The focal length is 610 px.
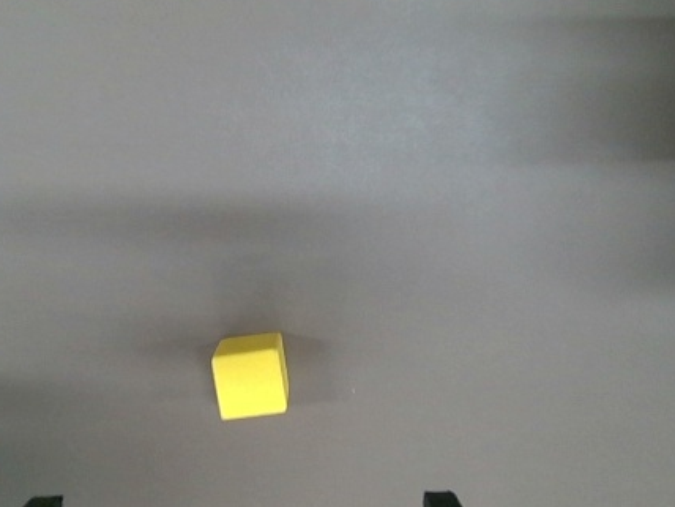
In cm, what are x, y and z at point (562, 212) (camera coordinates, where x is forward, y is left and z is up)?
(47.4, -16.7, 3.0)

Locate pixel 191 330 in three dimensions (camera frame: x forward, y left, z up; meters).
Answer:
(0.476, 0.116, -0.062)

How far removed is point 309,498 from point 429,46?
0.366 meters

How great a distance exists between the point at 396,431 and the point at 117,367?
23.2cm

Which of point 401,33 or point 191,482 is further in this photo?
point 191,482

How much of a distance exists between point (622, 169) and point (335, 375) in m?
0.264

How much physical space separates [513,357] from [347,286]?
14.2 cm

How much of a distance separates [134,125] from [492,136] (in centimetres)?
26.6

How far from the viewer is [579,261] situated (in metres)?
0.479

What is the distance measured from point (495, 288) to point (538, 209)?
67 millimetres

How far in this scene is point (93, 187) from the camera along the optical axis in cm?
45.7

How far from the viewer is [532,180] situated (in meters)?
0.470

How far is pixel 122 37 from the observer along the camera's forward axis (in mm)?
443

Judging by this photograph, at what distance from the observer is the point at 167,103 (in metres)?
0.451

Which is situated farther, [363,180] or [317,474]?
[317,474]

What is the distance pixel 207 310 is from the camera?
1.556 ft

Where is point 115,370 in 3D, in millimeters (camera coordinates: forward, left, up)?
(478, 180, -95)

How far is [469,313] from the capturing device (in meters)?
0.482

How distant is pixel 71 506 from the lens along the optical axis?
0.492 m

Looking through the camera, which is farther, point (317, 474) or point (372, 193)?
point (317, 474)

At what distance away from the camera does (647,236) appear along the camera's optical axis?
479mm
